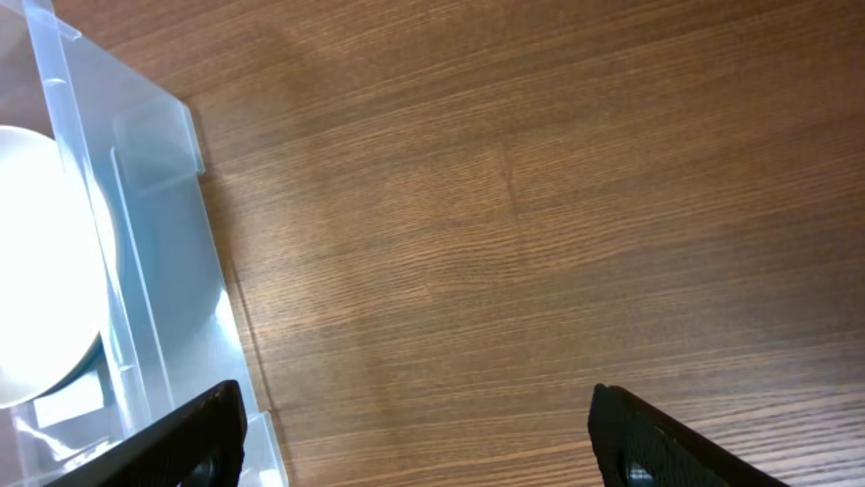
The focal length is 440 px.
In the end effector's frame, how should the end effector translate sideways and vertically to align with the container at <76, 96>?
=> Move the gripper 0.196 metres to the left and 0.045 metres up.
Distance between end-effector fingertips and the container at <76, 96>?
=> Looks like 0.269 metres.
